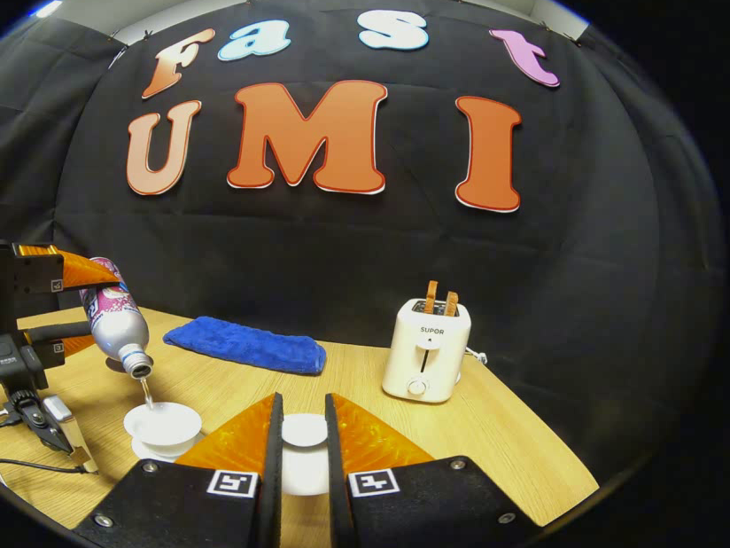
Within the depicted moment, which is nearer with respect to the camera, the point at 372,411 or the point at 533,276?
the point at 372,411

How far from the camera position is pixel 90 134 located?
52.1 cm

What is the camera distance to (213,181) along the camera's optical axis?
0.56 metres

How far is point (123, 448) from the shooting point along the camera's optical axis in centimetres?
16.3

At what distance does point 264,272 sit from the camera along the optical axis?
597mm

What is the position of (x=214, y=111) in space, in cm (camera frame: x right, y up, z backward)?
(-34.3, 46.6, -51.7)

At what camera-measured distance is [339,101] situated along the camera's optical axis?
490mm

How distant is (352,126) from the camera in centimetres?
50.1

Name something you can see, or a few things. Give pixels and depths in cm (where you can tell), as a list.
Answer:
- lid (304, 430)
- teacup (163, 425): 17.0 cm

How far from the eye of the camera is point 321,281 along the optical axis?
594mm

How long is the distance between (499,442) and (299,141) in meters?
0.69

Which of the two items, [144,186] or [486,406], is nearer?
[486,406]

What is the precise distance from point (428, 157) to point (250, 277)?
0.48 m

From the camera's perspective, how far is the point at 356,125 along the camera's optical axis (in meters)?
0.50

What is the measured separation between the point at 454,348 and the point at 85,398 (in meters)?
0.54

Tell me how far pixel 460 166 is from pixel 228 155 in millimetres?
506

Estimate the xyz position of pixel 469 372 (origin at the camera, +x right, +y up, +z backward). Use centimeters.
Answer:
(21.9, -21.9, -51.3)

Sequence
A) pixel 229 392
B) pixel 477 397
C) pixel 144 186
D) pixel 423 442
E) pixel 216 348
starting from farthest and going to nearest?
pixel 144 186
pixel 216 348
pixel 477 397
pixel 229 392
pixel 423 442
